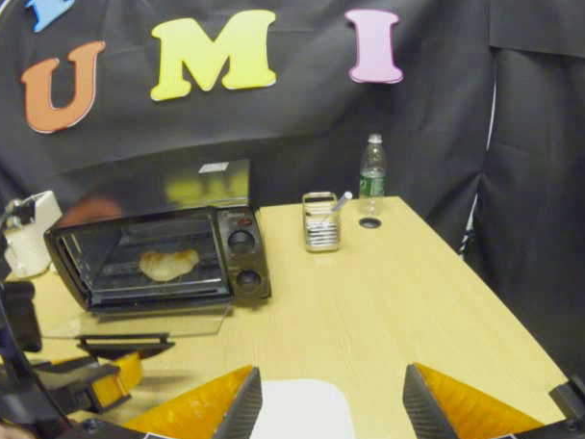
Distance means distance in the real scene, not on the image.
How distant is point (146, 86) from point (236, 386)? I'd say 92.2 cm.
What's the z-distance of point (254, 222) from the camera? Roughly 41.3 cm from the viewpoint.
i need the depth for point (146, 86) Looks like 75.1 cm.
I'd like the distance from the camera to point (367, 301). It's 45.7 cm away.
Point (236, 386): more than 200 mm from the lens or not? No
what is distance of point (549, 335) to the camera The depth is 67.9 cm.
